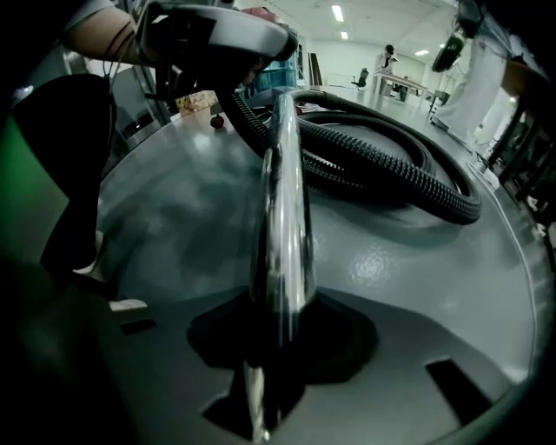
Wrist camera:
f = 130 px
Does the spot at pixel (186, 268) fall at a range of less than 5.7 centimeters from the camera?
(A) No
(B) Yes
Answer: A
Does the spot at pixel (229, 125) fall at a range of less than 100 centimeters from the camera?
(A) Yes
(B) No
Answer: A
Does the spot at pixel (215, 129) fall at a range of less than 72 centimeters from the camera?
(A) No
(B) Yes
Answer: B
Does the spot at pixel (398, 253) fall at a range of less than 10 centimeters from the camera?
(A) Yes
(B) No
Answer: B
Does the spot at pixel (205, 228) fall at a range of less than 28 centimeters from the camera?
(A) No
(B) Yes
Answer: B
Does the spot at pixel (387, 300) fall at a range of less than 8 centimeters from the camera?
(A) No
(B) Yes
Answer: A
